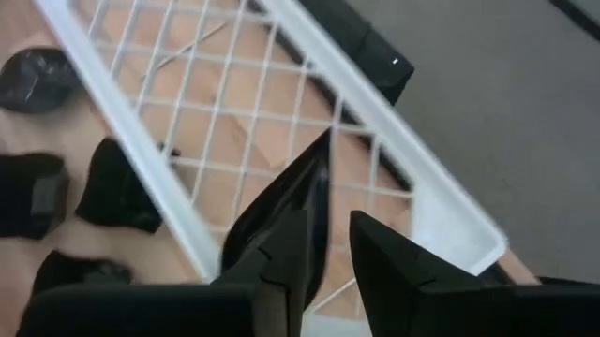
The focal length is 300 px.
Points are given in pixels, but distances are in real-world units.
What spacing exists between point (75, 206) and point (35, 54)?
0.180m

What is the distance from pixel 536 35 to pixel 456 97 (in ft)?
1.473

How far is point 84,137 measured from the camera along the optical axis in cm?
34.1

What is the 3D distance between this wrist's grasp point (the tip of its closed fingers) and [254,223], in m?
0.052

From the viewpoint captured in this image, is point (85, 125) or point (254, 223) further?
point (85, 125)

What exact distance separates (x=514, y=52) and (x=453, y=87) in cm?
30.0

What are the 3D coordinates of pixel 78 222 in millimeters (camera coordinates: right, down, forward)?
(-232, 54, 319)

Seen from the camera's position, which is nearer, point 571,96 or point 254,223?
point 254,223

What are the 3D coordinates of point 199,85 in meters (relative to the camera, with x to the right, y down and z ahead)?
(-0.116, -0.099, 0.355)

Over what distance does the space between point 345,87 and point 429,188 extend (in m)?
0.078

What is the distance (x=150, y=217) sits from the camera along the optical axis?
0.292m

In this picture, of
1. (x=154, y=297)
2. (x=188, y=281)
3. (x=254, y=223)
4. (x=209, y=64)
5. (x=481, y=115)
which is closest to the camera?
(x=154, y=297)

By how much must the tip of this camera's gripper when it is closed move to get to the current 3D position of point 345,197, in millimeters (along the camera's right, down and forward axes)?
(39, 10, 215)

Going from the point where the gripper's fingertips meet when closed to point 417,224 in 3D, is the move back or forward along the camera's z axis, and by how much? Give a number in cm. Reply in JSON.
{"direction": "forward", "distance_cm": 6.0}

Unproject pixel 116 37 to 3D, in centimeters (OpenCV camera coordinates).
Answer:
(-22.2, -16.2, 36.9)

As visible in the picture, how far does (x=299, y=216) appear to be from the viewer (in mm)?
98

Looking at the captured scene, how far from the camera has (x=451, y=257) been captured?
0.163 meters

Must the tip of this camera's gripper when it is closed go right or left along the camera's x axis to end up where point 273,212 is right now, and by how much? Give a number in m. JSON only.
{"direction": "left", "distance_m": 0.023}

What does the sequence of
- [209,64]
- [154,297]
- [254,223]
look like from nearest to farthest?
1. [154,297]
2. [254,223]
3. [209,64]

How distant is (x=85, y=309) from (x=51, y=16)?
248 mm

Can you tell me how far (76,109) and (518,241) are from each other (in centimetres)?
131.1

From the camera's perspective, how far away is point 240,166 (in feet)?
1.089

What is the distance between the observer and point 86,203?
0.290m

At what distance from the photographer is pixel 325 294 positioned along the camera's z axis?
302 mm

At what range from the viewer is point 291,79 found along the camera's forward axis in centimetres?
35.5

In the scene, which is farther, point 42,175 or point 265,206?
point 42,175

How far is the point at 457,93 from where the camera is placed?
1192mm
